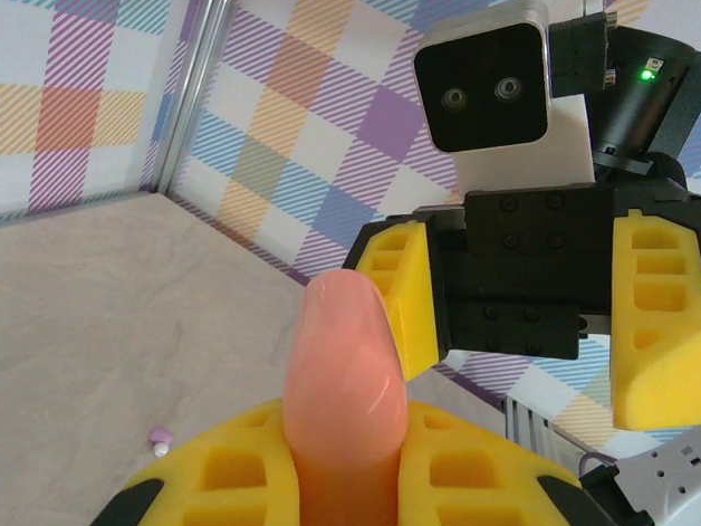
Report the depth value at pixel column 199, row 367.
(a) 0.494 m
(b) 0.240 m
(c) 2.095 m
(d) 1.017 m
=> a
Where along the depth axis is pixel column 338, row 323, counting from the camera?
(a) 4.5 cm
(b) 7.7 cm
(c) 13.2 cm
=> b
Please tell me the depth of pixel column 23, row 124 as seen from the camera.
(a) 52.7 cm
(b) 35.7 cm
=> a
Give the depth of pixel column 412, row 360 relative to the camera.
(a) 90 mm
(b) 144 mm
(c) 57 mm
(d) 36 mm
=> b
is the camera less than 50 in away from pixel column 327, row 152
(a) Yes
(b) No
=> a
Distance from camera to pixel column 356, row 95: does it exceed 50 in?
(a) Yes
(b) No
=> b
